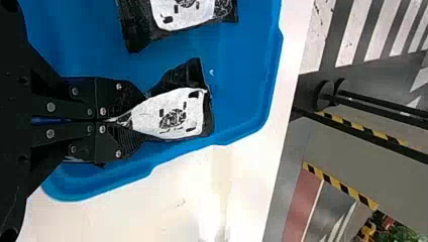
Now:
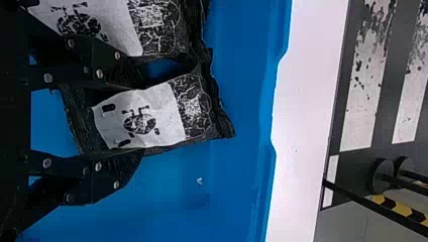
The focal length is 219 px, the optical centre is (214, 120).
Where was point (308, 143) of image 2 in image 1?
[291, 45]
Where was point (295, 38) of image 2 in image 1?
out of view
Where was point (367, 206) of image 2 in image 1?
[315, 118]
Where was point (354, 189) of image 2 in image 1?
[303, 108]
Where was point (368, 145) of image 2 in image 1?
[317, 69]
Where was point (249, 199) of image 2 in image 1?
[259, 80]
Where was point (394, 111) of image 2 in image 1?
[340, 36]
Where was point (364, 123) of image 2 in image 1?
[316, 48]
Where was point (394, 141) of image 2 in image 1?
[336, 65]
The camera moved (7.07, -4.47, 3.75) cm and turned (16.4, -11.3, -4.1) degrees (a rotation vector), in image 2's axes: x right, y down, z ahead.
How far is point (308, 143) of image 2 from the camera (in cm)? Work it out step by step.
In image 1: (291, 45)
Lens distortion: small
Without the rotation = (291, 45) rotated by (-16.4, 11.3, 4.1) degrees = (342, 114)
Parallax in x = 342 - 308 = 34 px
Pixels from centre = 342 - 214 = 128 px
Depth = (focal length * move right - pixels from centre * move ahead) / parallax = (219 * 7.07 - 128 * 3.75) / 34 = (1548.33 - 480) / 34 = 1068.33 / 34 = 31.4 cm
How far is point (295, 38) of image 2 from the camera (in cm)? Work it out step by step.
In image 1: out of view, so can't triangulate
Depth ~ 27.6 cm
